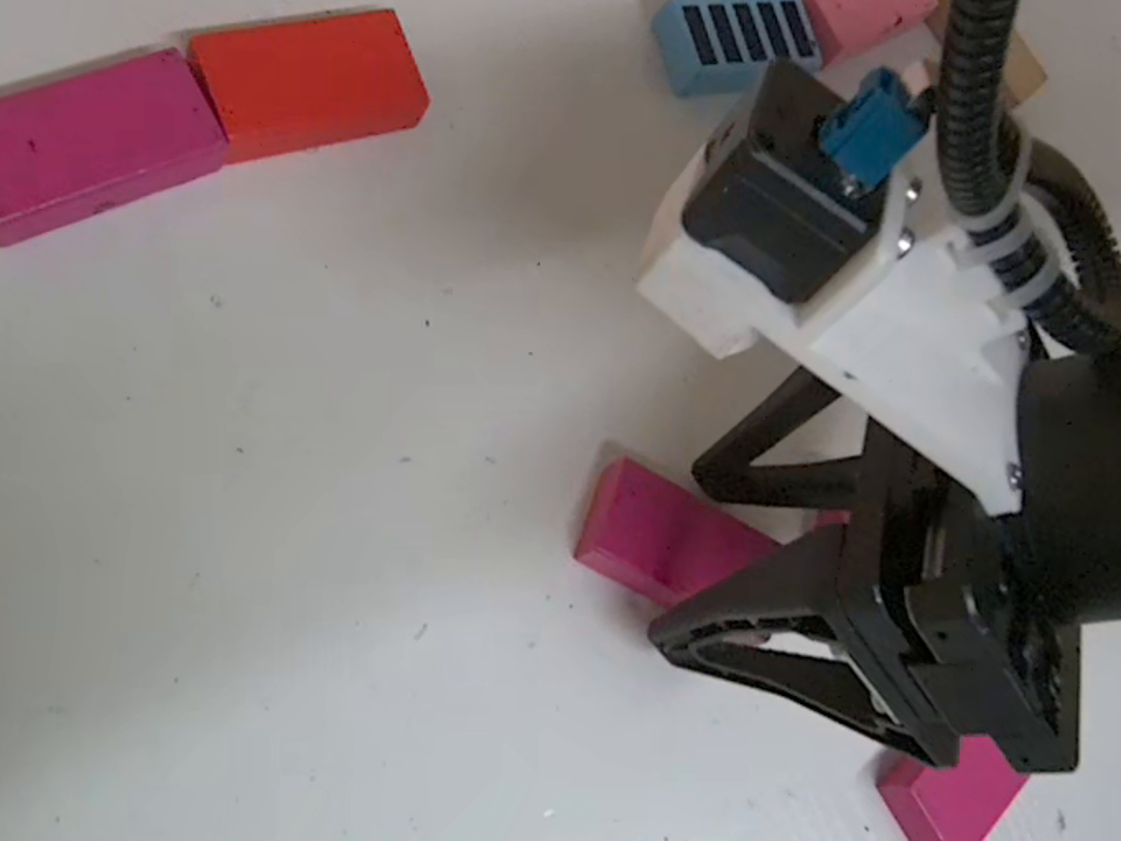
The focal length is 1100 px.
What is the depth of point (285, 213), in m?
0.297
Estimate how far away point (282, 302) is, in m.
0.291
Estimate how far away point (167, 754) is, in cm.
24.9
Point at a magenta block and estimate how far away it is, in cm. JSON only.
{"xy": [58, 150], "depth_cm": 26.5}
